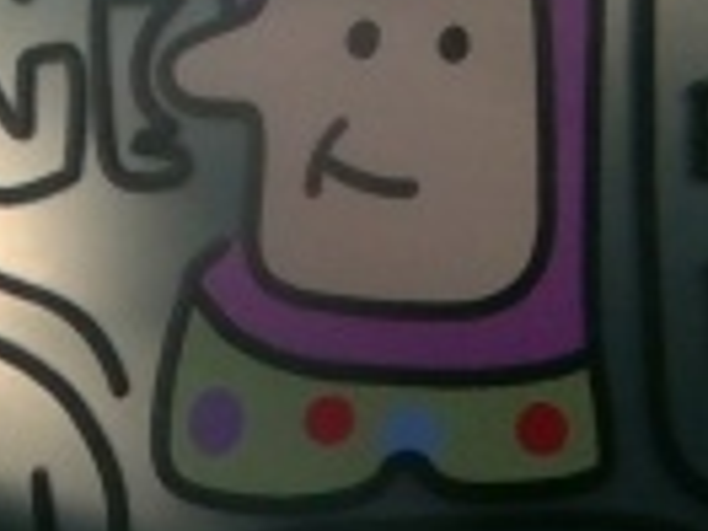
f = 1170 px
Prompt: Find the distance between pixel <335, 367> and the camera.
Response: About 3.0 inches

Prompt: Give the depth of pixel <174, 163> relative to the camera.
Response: About 2.9 inches

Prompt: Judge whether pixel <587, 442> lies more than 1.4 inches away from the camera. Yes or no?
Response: Yes

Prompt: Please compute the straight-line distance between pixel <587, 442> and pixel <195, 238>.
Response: About 1.1 inches

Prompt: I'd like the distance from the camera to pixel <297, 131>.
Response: About 3.0 inches

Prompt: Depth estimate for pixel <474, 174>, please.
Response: About 3.0 inches

